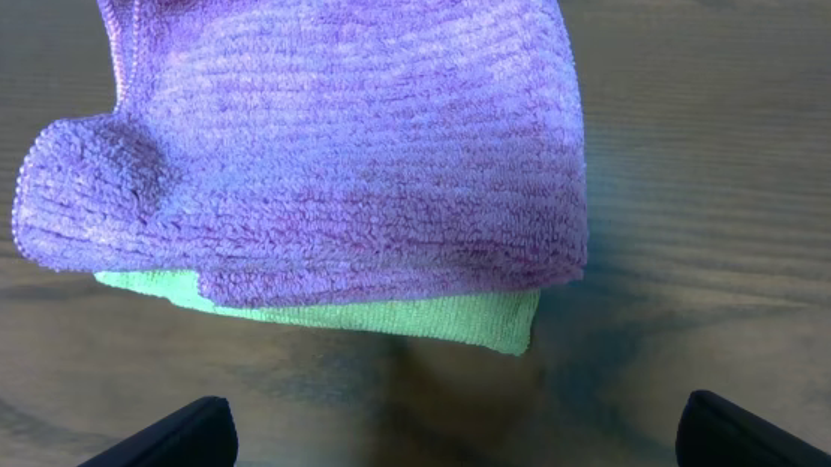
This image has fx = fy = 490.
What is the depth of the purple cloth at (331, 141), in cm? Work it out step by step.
Actual size ≈ 15.6 cm
Endpoints: (36, 141), (583, 141)
Apparent size = 583 - 36 = 547 px
Distance from the camera = focal length × actual size / apparent size = 490 × 15.6 / 547 = 14.0 cm
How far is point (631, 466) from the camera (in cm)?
17.4
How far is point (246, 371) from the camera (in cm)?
19.2
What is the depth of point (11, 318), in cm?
20.4
